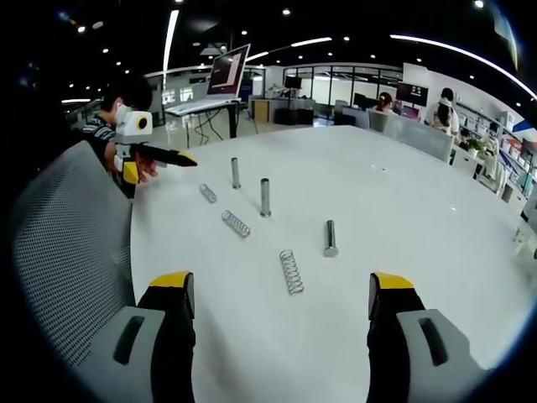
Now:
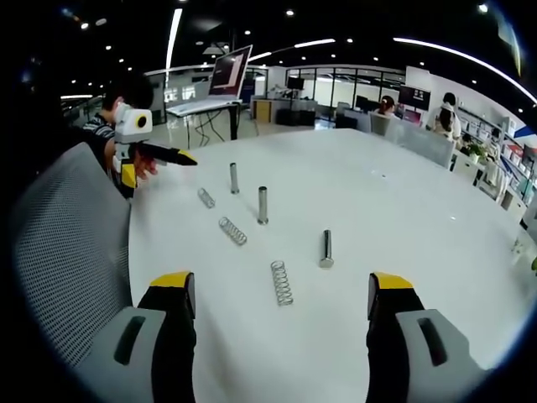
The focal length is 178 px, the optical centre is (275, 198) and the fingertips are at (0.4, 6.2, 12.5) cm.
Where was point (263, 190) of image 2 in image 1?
[266, 181]
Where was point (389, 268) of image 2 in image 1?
[391, 265]
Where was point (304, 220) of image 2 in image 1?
[307, 213]
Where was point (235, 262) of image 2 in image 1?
[238, 255]
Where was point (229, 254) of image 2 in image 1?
[232, 247]
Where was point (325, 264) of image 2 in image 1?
[330, 253]
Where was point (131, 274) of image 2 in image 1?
[133, 272]
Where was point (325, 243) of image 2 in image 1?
[329, 232]
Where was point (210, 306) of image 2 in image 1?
[209, 305]
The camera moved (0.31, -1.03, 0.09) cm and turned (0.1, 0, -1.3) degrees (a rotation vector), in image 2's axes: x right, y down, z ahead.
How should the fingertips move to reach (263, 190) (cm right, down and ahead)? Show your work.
Same point in image 1: (266, 181)
Lens distortion: small
With the camera's turn undone = (266, 181) rotated by (-0.1, 0, 1.3) degrees = (266, 181)
Disparity in y = 181 − 190 = -9 px, too small to triangulate
Depth by eye ≈ 23.6 cm
Right of the camera ≈ -1.5 cm
Down from the camera ≈ -1.2 cm
From the fingertips = (right, down, depth) − fingertips = (-1.5, -1.2, 23.6) − (0.4, 6.2, 12.5) = (-1.9, -7.4, 11.1) cm
Between the fingers? no
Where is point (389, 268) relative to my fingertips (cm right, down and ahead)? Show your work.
Same point in image 1: (391, 265)
Lens distortion: too large to triangulate
Depth by eye ≈ 18.8 cm
Right of the camera ≈ 15.2 cm
Down from the camera ≈ 9.2 cm
From the fingertips = (right, down, depth) − fingertips = (15.2, 9.2, 18.8) − (0.4, 6.2, 12.5) = (14.8, 3.0, 6.3) cm
Between the fingers? no
